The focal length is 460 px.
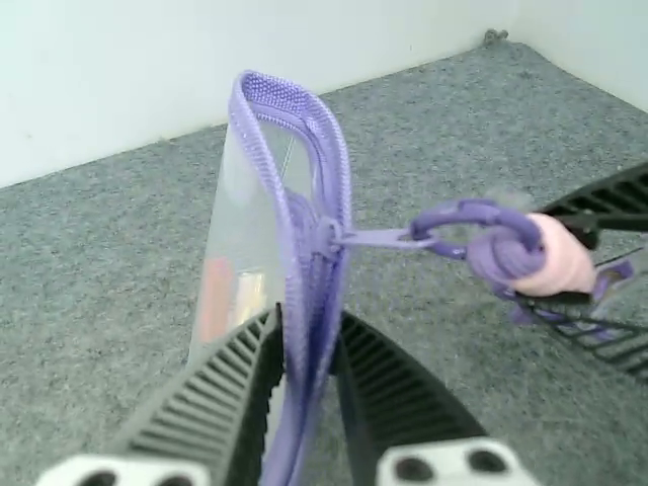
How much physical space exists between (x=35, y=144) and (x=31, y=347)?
200 millimetres

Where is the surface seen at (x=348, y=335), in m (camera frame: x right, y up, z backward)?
(0.007, -0.023, -0.114)

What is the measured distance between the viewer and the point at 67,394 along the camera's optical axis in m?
0.29

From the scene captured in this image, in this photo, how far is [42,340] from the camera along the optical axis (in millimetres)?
320

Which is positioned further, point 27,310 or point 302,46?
point 302,46

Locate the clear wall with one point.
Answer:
(228, 294)

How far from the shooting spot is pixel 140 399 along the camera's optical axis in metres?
0.30

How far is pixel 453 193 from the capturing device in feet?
1.48

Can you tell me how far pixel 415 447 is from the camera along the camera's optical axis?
7.8 centimetres

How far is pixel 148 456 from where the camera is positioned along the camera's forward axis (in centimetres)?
7.3

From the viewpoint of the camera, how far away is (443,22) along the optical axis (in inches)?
23.99

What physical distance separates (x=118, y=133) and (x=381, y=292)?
0.30 metres

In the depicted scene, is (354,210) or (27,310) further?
(354,210)

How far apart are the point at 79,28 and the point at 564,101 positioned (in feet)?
1.80

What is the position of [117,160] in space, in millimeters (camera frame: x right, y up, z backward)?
(-204, 83, -459)

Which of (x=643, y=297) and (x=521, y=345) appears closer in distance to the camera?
(x=521, y=345)

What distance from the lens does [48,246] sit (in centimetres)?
37.8

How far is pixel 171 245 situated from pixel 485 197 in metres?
0.30
